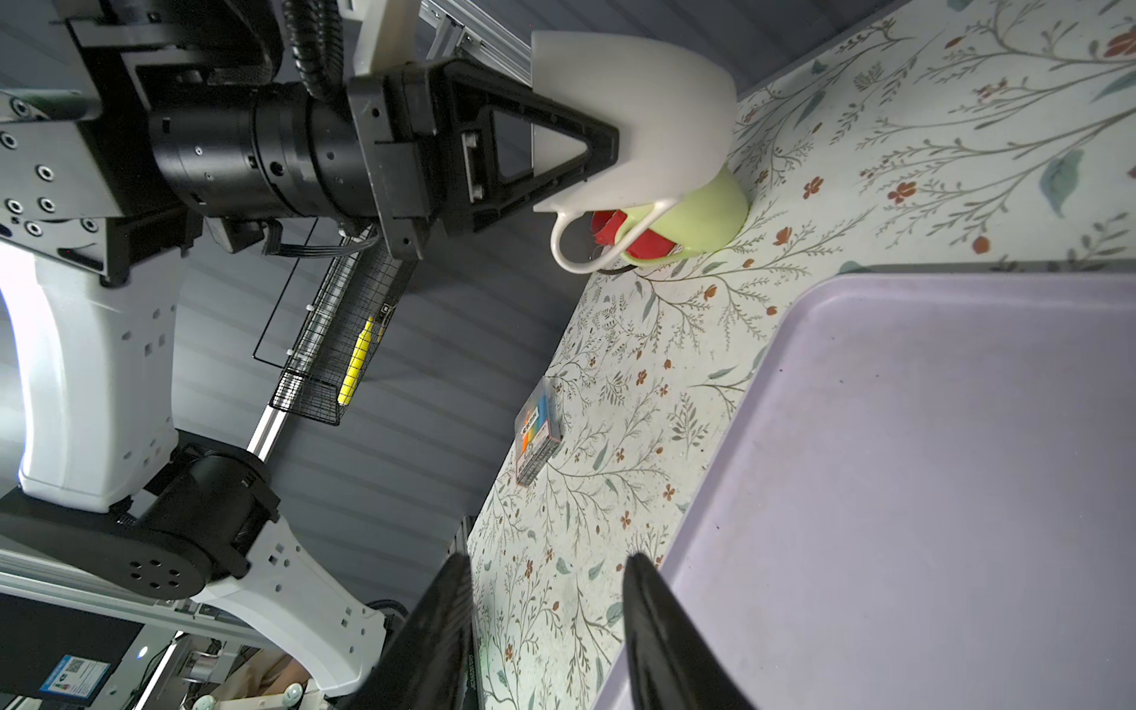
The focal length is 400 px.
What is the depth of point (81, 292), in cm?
19.3
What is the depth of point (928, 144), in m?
0.242
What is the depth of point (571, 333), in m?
0.660
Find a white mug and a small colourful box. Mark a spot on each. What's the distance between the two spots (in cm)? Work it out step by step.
White mug: at (633, 123), depth ≈ 18.9 cm
Small colourful box: at (537, 431), depth ≈ 57.1 cm
Offset across the image ≈ 22.0 cm
Depth offset = 57.1 − 18.9 = 38.2 cm
Straight-line distance = √(offset across the image² + depth offset²) = √(22.0² + 38.2²) = 44.1 cm
